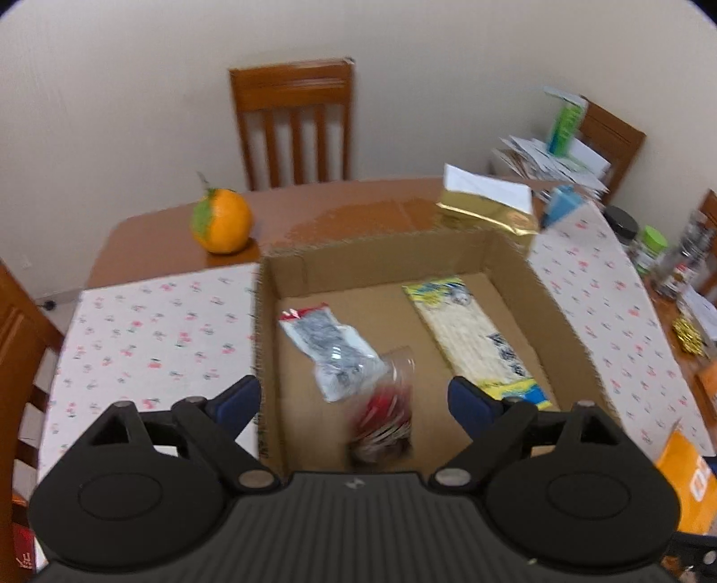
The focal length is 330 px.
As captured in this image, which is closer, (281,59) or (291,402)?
(291,402)

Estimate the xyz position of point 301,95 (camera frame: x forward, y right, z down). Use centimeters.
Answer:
(89.2, -16.5, -64.2)

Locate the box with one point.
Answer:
(569, 323)

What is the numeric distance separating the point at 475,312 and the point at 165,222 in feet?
1.54

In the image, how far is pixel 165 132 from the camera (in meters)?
0.92

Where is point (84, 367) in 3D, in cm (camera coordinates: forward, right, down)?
(28.2, -30.7, 7.6)

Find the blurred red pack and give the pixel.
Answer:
(385, 419)

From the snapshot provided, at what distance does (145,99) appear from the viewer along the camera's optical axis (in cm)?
80.0

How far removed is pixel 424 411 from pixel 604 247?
0.38m

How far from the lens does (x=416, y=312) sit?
1.105ft

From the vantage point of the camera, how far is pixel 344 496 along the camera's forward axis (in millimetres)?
55

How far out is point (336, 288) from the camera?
1.151ft

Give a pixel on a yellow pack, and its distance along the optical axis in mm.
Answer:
[474,337], 295 mm

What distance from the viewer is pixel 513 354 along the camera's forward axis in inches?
10.97

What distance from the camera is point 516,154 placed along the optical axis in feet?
3.47

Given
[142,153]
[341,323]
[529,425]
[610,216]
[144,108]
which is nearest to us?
[529,425]

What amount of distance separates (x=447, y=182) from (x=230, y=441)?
43.7 centimetres

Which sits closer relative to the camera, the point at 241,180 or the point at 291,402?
the point at 291,402

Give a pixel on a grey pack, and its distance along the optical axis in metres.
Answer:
(334, 347), 0.285 metres

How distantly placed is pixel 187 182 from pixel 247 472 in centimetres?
128.1

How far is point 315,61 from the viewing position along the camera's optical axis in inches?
32.99
